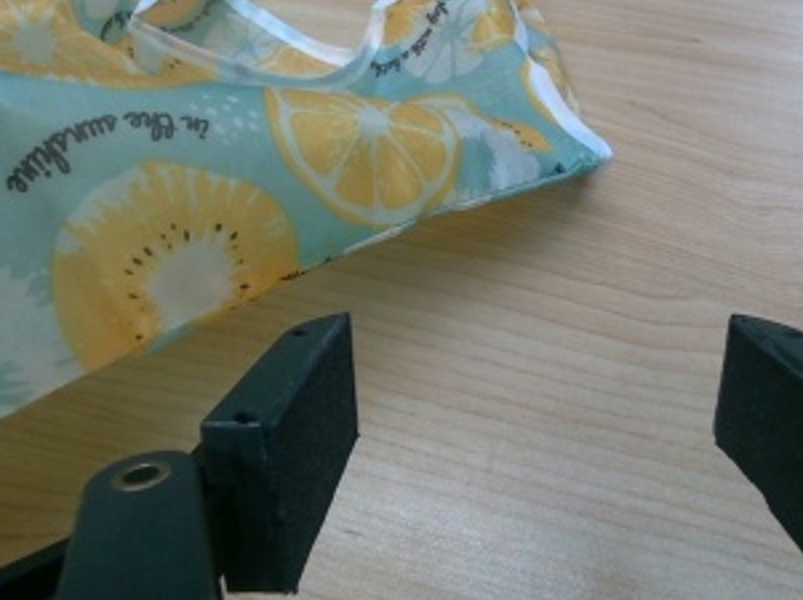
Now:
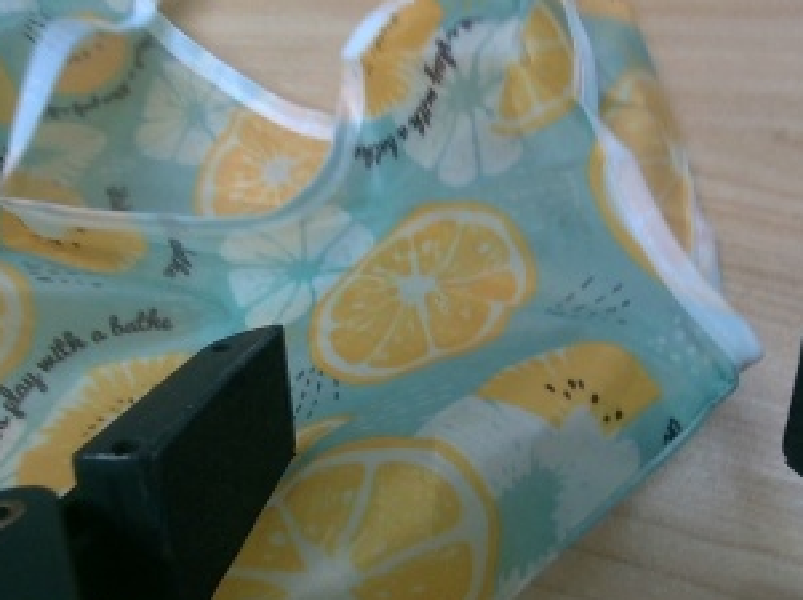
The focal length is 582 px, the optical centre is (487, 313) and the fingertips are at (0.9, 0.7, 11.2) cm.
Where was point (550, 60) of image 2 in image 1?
[504, 17]
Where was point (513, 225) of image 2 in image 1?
[471, 103]
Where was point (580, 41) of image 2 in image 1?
[519, 22]
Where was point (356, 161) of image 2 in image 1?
[370, 70]
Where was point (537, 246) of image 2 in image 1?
[486, 112]
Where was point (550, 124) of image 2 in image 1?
[501, 46]
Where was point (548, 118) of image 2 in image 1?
[500, 42]
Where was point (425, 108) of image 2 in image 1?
[423, 39]
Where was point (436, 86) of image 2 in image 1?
[432, 26]
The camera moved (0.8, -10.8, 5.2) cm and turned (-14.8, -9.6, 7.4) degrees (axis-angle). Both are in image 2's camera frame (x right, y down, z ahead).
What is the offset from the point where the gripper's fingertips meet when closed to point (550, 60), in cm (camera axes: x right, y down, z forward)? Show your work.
Same point in image 1: (504, 17)
Lens distortion: small
Corrected for the turn = (504, 17) rotated by (14.8, 9.6, -7.4) degrees = (558, -220)
Shift in y = -220 - 60 = -280 px
Pixels from centre = -220 - 313 = -533 px
Depth = (focal length * move down - pixels from centre * move ahead) / shift = (582 * (-10.8) - (-533) * 5.2) / (-280) = (-6285.6 - (-2771.6)) / (-280) = -3514 / (-280) = 12.6 cm
Right of the camera = (x - centre x) * depth / focal length = (550 - 487) * 12.6 / 582 = 1.4 cm
Down from the camera = (y - centre y) * depth / focal length = (60 - 313) * 12.6 / 582 = -5.5 cm
Offset = (right, down, depth) - fingertips = (1.4, -5.5, 12.6) - (0.9, 0.7, 11.2) = (0.5, -6.2, 1.4) cm
If I closed now, would that point be between the fingertips? no
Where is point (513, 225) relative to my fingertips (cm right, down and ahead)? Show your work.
Same point in image 1: (471, 103)
Lens distortion: small
Corrected for the turn = (471, 103) rotated by (14.8, 9.6, -7.4) degrees = (532, -93)
Shift in y = -93 - 225 = -318 px
Pixels from centre = -93 - 313 = -406 px
Depth = (focal length * move down - pixels from centre * move ahead) / shift = (582 * (-10.8) - (-406) * 5.2) / (-318) = (-6285.6 - (-2111.2)) / (-318) = -4174.4 / (-318) = 13.1 cm
Right of the camera = (x - centre x) * depth / focal length = (513 - 487) * 13.1 / 582 = 0.6 cm
Down from the camera = (y - centre y) * depth / focal length = (225 - 313) * 13.1 / 582 = -2.0 cm
Offset = (right, down, depth) - fingertips = (0.6, -2.0, 13.1) - (0.9, 0.7, 11.2) = (-0.3, -2.7, 1.9) cm
If I closed now, would that point be between the fingertips? no
